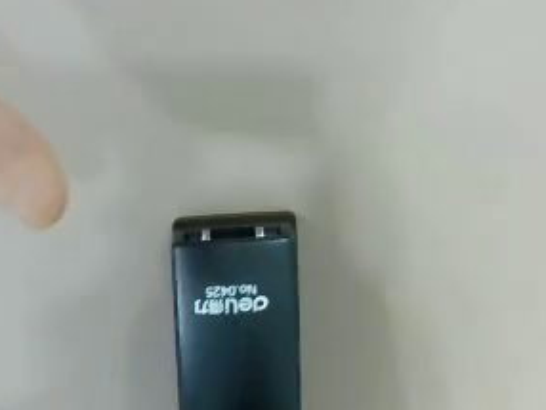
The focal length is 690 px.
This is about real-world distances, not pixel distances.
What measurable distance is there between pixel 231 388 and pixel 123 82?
0.087 metres

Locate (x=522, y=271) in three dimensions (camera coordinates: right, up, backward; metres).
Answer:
(0.073, -0.017, -0.193)

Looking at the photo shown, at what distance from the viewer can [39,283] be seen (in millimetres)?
188

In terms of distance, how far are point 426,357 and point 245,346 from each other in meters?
0.069

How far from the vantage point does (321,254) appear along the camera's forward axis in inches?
7.48

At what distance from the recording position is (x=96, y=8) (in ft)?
0.590

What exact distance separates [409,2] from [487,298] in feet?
0.278

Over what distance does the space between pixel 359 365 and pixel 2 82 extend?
0.129 metres

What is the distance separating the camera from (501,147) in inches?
7.40

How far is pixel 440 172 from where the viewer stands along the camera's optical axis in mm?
189

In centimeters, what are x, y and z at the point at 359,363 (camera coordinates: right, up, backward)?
(2.6, -4.4, -19.4)

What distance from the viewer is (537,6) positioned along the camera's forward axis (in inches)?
7.23

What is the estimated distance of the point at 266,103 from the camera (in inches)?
7.27

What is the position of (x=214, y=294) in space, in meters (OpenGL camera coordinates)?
(-0.013, -0.020, -0.151)

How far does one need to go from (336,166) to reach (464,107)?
0.130 ft

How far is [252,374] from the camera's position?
149mm

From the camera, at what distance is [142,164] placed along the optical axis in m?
0.185

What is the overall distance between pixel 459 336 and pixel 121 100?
11.6 cm
